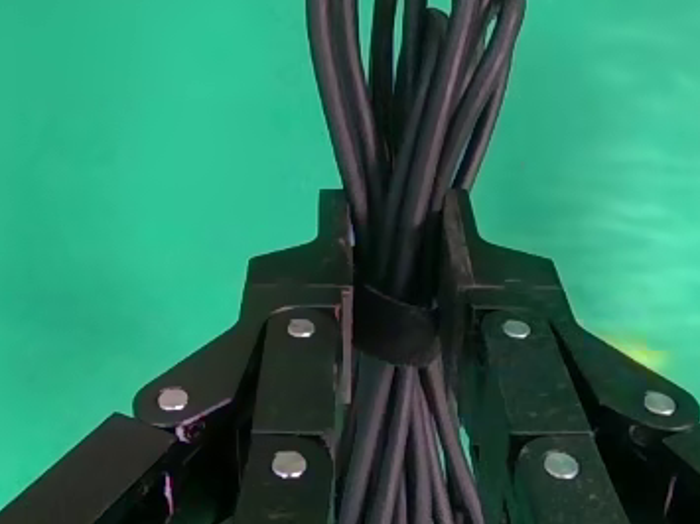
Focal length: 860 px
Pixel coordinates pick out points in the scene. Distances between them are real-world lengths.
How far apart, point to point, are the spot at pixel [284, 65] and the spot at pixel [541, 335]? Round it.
I get 17 cm.
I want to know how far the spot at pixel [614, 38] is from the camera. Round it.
Somewhere near 24 cm.
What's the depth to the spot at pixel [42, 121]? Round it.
Looks like 30 cm.
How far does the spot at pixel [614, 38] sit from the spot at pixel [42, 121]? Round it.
About 19 cm, straight-line.
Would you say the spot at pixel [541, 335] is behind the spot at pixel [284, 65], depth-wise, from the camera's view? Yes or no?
No
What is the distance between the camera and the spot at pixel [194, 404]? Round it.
11 cm.
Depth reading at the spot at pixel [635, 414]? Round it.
Roughly 11 cm from the viewpoint.
